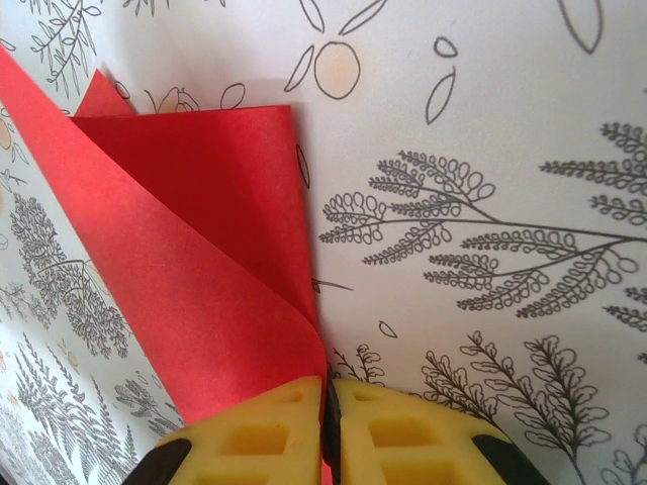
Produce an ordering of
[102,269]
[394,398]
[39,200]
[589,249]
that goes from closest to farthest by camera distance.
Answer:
[589,249] < [394,398] < [102,269] < [39,200]

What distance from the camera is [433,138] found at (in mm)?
62

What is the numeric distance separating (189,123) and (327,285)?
0.05 m

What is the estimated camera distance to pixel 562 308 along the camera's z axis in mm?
59

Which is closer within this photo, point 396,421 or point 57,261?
point 396,421

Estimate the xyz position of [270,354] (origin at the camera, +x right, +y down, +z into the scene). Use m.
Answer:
(-0.014, 0.028, 0.098)

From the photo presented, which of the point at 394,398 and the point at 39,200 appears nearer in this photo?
the point at 394,398

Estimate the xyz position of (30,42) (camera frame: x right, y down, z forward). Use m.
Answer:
(-0.090, -0.061, 0.119)

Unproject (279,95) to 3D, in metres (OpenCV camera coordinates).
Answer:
(-0.009, -0.028, 0.075)

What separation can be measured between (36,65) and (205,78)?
7.6 cm

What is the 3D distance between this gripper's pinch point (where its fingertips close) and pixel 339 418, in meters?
0.02

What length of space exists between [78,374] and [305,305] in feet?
0.52

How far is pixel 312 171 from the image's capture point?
0.250ft

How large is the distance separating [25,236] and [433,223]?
7.17 inches

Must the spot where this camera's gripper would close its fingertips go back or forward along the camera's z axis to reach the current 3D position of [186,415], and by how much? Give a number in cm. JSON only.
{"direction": "forward", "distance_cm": 3.3}

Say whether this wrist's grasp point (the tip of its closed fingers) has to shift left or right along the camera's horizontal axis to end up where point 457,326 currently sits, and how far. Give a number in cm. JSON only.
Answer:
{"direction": "right", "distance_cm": 2.2}

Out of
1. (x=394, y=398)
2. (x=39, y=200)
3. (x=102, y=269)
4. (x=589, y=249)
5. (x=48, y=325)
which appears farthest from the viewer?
(x=48, y=325)

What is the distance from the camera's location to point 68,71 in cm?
11.3

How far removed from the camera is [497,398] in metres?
0.07

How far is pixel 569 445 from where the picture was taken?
0.07 m

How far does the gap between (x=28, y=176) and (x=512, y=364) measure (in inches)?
6.83

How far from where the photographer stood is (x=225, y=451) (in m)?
0.06

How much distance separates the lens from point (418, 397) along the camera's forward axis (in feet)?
0.25

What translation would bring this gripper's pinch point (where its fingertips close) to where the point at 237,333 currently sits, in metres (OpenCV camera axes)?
(-0.024, -0.013, 0.006)

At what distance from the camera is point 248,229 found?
0.285 ft

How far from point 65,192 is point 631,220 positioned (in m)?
0.12

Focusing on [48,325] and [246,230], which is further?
[48,325]
